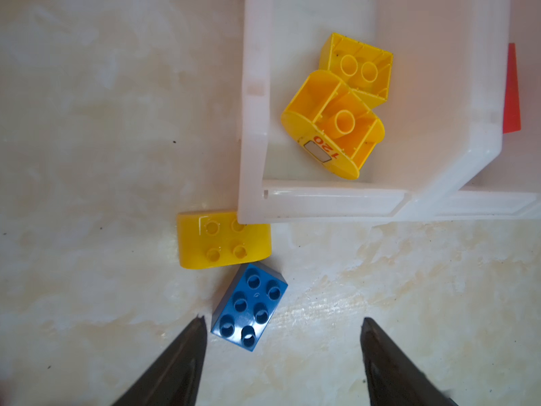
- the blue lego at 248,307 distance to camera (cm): 15.0
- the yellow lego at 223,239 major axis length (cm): 6.0
